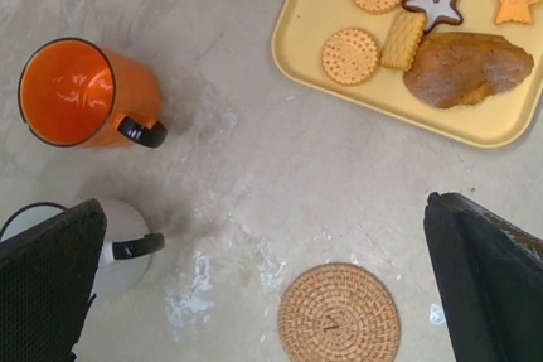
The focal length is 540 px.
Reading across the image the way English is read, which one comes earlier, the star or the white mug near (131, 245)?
the white mug
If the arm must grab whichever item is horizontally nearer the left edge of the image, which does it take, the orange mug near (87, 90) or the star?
the orange mug
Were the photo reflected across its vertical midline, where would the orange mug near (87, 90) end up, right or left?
right
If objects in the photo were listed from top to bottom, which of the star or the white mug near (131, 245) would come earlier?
the star
